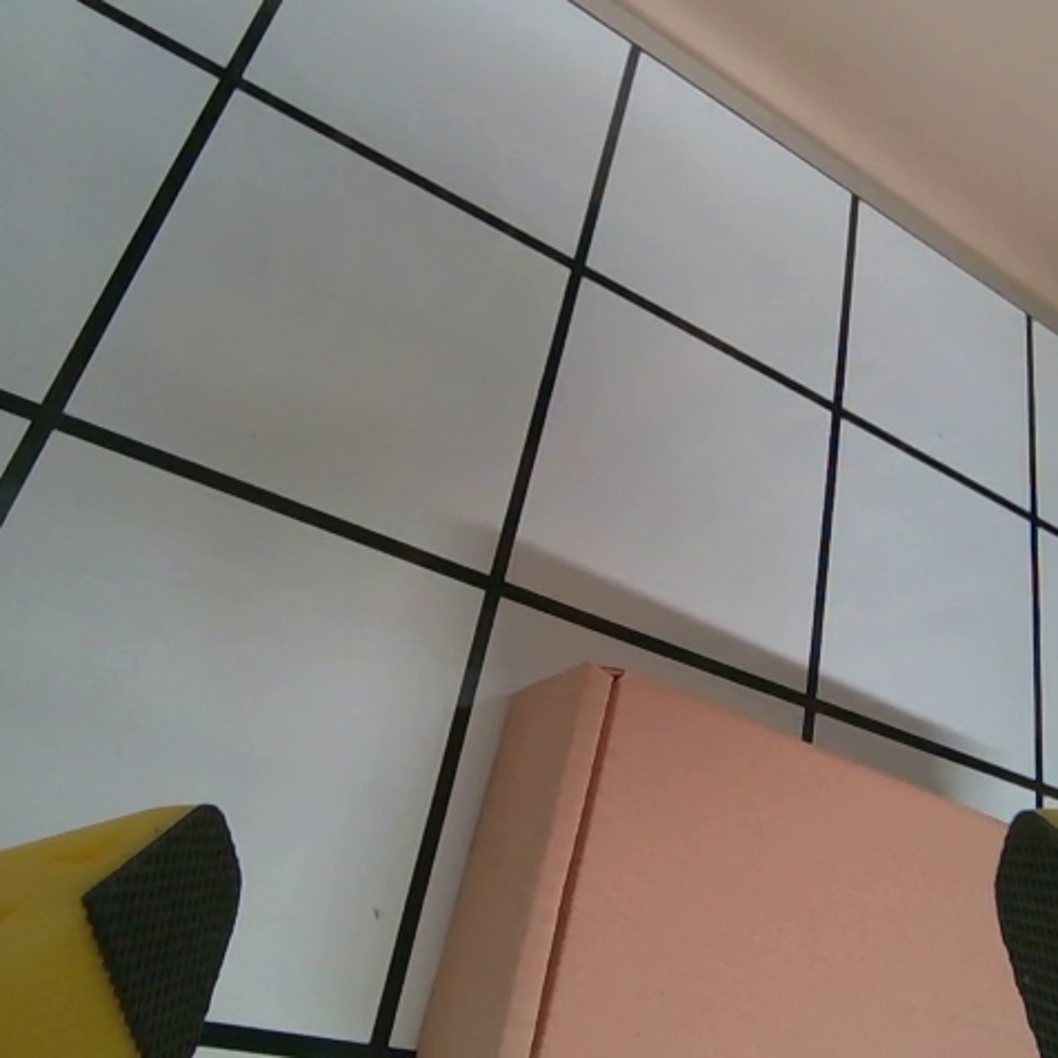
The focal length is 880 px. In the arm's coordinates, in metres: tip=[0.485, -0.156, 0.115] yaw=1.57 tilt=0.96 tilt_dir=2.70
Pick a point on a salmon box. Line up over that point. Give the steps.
Salmon box: pixel (787, 881)
Going straight down, the gripper lands at: (345, 858)
Error right in the picture ≈ 0.085 m
Error up in the picture ≈ -0.005 m
Picture right, in the arm's axes = (cos(yaw), sin(yaw)) = (cos(1.57), sin(1.57)) = (0.001, 1.000)
Picture up, in the arm's axes = (-sin(yaw), cos(yaw)) = (-1.000, 0.001)
Move = error right * picture right + error up * picture up = 0.085 * (0.001, 1.000) + (-0.005) * (-1.000, 0.001) = (0.005, 0.085) m
New position = tip + move = (0.485, -0.156) + (0.005, 0.085) = (0.490, -0.071) m
Distance to move = sqrt(0.005^2 + 0.085^2) = 0.085 m
Lined up already (within 0.02 m)? 0.085 >= 0.02, so no
